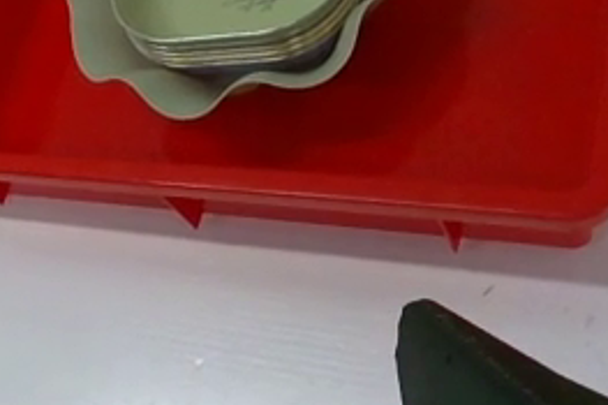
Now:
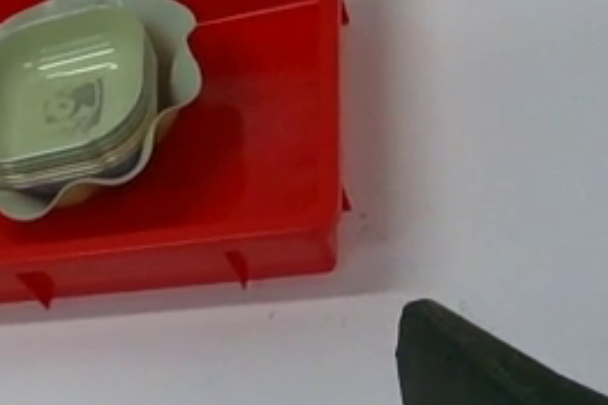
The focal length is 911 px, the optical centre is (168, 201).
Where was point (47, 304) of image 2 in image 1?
[195, 223]
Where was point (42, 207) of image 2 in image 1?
[202, 102]
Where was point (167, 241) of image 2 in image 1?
[364, 196]
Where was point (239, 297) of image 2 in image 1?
[446, 259]
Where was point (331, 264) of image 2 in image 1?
[583, 240]
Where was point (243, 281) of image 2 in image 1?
[455, 239]
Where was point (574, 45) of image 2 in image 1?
out of view
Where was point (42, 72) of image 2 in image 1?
out of view
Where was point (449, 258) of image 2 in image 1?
out of view
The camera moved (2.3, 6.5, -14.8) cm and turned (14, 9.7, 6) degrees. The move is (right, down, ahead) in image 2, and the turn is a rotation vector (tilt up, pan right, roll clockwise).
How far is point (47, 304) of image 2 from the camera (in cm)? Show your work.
In image 1: (195, 223)
Lens distortion: small
Without the rotation = (195, 223) rotated by (-14, -9.7, -6) degrees = (52, 458)
Disparity in y = 458 - 304 = 154 px
Pixels from centre = 458 - 201 = 257 px
Depth = (focal length * move down - pixels from centre * move ahead) / disparity = (911 * 6.5 - 257 * (-14.8)) / 154 = (5921.5 - (-3803.6)) / 154 = 9725.1 / 154 = 63.2 cm
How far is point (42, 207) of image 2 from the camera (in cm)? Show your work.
In image 1: (202, 102)
Lens distortion: small
Without the rotation = (202, 102) rotated by (-14, -9.7, -6) degrees = (48, 331)
Disparity in y = 331 - 207 = 124 px
Pixels from centre = 331 - 201 = 130 px
Depth = (focal length * move down - pixels from centre * move ahead) / disparity = (911 * 6.5 - 130 * (-14.8)) / 124 = (5921.5 - (-1924)) / 124 = 7845.5 / 124 = 63.3 cm
